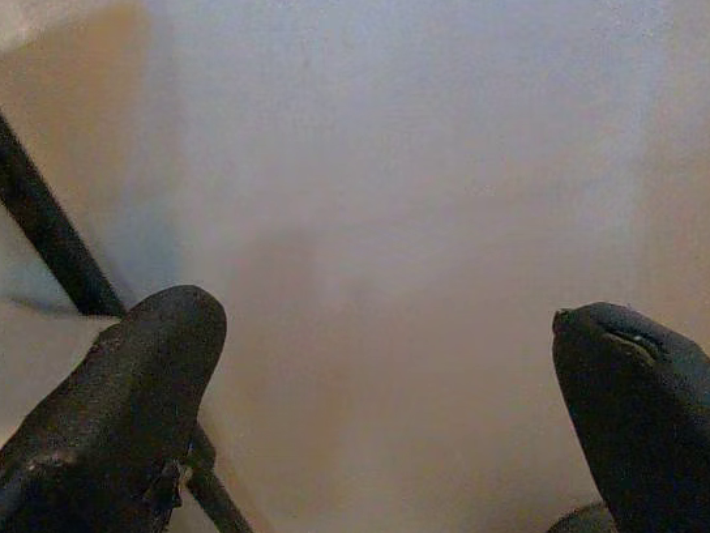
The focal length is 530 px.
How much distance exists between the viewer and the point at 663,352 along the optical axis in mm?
76

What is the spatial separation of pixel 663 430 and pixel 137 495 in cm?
6.9

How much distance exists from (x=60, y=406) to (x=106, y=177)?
1.051 feet

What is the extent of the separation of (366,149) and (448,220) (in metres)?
0.08

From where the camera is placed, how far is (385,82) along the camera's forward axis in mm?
321

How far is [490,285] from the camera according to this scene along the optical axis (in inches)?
16.98

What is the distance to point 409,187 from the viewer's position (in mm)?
369

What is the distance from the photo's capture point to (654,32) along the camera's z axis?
0.31m

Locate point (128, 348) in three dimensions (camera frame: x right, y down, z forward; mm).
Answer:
(-32, 12, 74)

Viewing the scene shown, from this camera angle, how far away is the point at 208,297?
0.318 feet

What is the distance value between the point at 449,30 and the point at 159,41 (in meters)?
0.16

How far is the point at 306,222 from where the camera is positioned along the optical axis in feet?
1.25

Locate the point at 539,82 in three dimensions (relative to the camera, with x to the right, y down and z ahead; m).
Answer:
(0.112, -0.111, 0.327)

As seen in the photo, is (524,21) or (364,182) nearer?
(524,21)

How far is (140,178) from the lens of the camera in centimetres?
34.9

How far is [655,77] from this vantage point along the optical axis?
12.98 inches

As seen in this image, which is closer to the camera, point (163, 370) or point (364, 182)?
point (163, 370)

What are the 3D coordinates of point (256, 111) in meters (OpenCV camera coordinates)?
(-0.061, -0.095, 0.327)

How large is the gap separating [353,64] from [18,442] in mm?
291

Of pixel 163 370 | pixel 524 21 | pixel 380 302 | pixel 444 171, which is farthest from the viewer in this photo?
pixel 380 302

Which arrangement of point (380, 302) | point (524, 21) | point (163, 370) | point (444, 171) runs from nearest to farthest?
point (163, 370) < point (524, 21) < point (444, 171) < point (380, 302)

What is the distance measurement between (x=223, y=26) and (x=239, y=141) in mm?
69

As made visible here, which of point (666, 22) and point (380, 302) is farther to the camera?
point (380, 302)
